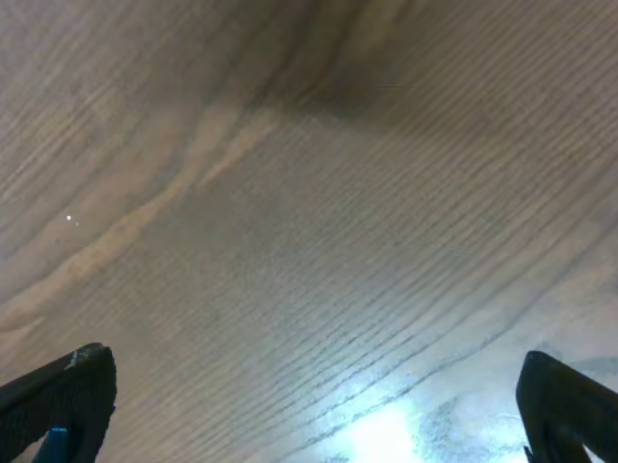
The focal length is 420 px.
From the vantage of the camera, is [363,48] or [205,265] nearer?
[363,48]

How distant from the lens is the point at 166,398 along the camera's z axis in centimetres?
26.3

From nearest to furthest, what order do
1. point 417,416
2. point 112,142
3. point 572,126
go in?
point 572,126 → point 417,416 → point 112,142

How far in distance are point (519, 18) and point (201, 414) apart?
287 millimetres

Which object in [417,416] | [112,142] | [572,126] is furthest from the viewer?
[112,142]

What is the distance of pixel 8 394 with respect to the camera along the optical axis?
6.7 cm

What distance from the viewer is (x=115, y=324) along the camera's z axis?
265 millimetres

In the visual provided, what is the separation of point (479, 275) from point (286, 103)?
5.60 inches

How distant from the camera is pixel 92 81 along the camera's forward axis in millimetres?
255

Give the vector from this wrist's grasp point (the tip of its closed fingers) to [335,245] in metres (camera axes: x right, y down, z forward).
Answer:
(0.015, -0.027, 0.141)

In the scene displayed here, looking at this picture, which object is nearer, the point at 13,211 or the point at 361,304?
the point at 361,304

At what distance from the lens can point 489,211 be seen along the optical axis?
22.0cm

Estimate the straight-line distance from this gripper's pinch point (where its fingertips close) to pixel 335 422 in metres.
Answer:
0.169

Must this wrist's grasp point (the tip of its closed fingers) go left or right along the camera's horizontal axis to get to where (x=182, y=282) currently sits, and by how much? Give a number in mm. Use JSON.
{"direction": "left", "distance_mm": 78}

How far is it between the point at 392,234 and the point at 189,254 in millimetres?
120

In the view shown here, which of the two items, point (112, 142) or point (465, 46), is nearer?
point (465, 46)

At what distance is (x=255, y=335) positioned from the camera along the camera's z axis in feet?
0.817

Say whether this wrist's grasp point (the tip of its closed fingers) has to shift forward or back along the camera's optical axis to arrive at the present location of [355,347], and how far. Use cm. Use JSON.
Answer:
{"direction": "forward", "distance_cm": 14.4}

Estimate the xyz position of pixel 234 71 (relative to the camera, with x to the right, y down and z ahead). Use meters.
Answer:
(-0.042, -0.092, 0.239)

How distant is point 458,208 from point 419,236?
2.5cm

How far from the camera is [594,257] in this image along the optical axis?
8.34 inches

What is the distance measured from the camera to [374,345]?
236 millimetres

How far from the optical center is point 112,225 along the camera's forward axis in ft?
0.855

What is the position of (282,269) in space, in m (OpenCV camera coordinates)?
(-0.015, 0.022, 0.243)

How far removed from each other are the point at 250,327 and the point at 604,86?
228 mm

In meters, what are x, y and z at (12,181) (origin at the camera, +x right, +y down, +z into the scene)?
(-0.194, -0.032, 0.271)

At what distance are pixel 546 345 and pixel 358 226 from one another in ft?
0.386
